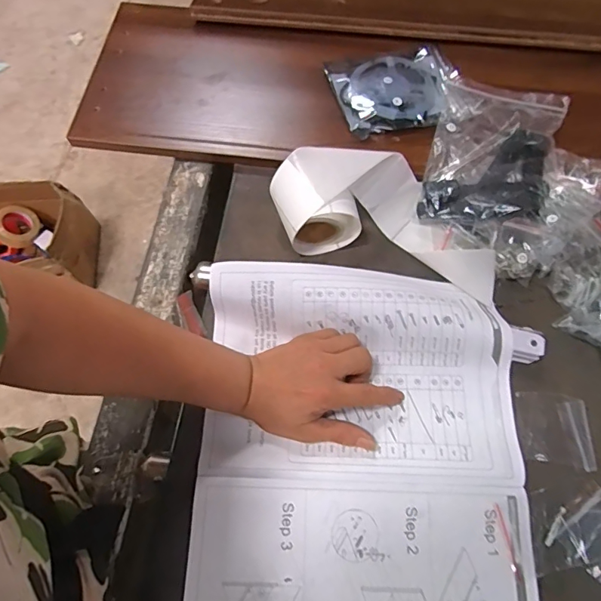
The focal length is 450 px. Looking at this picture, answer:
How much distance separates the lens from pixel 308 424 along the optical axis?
38.6 centimetres

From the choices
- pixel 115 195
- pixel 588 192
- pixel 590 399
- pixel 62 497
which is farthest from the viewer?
pixel 115 195

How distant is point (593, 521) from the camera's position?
1.250 ft

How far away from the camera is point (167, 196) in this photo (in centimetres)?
51.3

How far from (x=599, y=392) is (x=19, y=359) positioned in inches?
18.89

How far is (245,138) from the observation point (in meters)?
0.516

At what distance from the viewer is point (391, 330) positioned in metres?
0.426

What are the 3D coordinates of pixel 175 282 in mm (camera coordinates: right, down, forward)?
(-131, -19, 471)

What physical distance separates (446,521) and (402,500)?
39 mm

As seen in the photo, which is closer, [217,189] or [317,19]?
[217,189]

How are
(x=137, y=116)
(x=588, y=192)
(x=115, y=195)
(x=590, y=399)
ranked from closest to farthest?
(x=590, y=399), (x=588, y=192), (x=137, y=116), (x=115, y=195)

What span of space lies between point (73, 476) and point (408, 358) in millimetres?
322

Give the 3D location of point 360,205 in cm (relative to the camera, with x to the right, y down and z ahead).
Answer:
(6.3, -9.9, 47.1)

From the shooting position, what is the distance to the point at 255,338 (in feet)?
1.467

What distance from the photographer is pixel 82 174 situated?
1639 millimetres

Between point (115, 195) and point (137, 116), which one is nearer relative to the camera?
point (137, 116)

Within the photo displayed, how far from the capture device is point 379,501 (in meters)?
0.383

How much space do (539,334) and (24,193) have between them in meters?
1.473

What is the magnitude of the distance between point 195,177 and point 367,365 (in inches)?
11.75

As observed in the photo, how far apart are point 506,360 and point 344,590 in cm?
24.3

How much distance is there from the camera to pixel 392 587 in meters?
0.363

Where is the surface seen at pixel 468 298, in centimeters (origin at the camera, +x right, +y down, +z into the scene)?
(16.6, -0.2, 44.6)

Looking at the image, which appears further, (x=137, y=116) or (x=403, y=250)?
(x=137, y=116)
